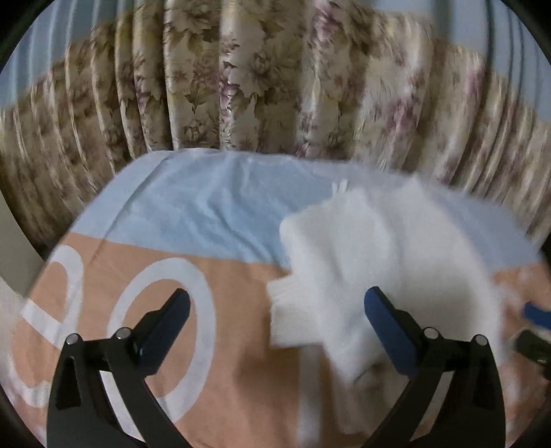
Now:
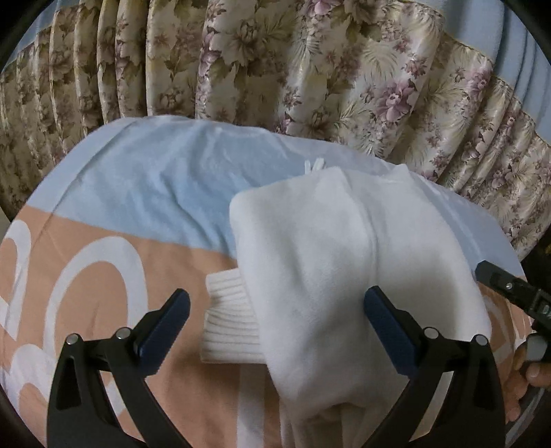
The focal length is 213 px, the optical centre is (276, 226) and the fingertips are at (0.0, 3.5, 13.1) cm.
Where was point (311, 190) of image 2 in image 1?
[341, 209]
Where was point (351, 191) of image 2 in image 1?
[375, 208]
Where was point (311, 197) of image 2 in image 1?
[343, 215]
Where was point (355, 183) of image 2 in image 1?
[378, 199]
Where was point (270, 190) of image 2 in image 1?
[310, 213]
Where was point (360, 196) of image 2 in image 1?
[383, 211]
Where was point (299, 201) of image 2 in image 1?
[333, 219]
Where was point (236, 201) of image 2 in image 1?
[285, 224]
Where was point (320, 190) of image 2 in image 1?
[349, 209]
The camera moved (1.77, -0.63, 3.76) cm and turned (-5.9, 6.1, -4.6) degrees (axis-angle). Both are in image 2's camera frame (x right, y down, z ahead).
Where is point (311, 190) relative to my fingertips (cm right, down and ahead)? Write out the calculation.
Match in image 1: (341, 209)
Lens distortion: too large to triangulate
Depth ≈ 16.2 cm
Right of the camera ≈ 2.8 cm
Down from the camera ≈ -2.8 cm
From the fingertips = (right, down, depth) - fingertips = (2.8, -2.8, 16.2) - (0.0, 3.5, 13.1) = (2.8, -6.3, 3.1) cm
Between the fingers? no
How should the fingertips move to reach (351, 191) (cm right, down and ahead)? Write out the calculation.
Match in image 1: (375, 208)
Lens distortion: small
Corrected for the turn = (375, 208) rotated by (5.9, -6.1, 4.6) degrees = (352, 194)
Parallax in y = 194 - 191 = 3 px, too small to triangulate
Depth ≈ 16.2 cm
Right of the camera ≈ 6.1 cm
Down from the camera ≈ -2.8 cm
From the fingertips = (right, down, depth) - fingertips = (6.1, -2.8, 16.2) - (0.0, 3.5, 13.1) = (6.1, -6.3, 3.1) cm
Between the fingers? no
